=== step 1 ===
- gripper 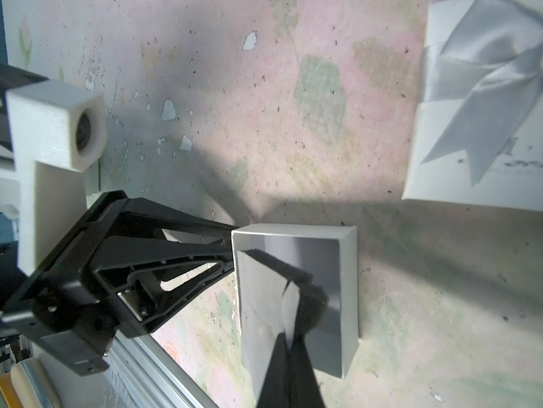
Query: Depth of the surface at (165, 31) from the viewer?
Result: About 21 cm.
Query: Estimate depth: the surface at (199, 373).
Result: About 24 cm.
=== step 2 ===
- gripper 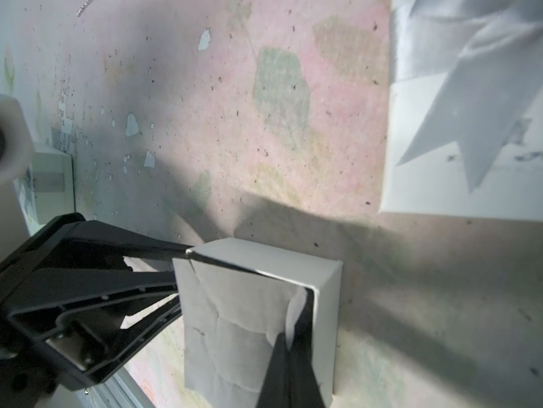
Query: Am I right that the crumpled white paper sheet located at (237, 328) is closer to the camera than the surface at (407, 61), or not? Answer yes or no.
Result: No.
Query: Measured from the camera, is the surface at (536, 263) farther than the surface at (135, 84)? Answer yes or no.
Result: No.
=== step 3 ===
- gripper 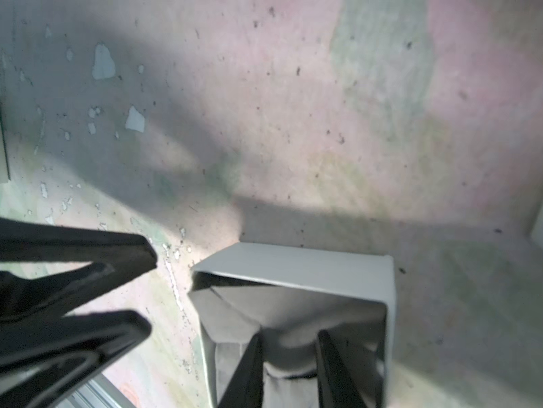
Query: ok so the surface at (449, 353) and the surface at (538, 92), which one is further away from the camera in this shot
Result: The surface at (449, 353).
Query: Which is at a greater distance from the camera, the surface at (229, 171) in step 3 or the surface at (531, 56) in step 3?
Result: The surface at (229, 171) in step 3.
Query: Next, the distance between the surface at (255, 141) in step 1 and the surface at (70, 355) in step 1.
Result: About 16 cm.
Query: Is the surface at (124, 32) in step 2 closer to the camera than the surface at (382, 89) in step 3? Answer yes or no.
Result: No.
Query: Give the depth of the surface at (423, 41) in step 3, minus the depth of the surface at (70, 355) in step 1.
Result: -5 cm.
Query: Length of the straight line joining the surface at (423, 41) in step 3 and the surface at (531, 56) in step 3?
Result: About 3 cm.
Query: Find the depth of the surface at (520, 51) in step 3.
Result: About 6 cm.
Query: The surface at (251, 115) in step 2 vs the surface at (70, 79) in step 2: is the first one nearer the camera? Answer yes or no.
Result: Yes.
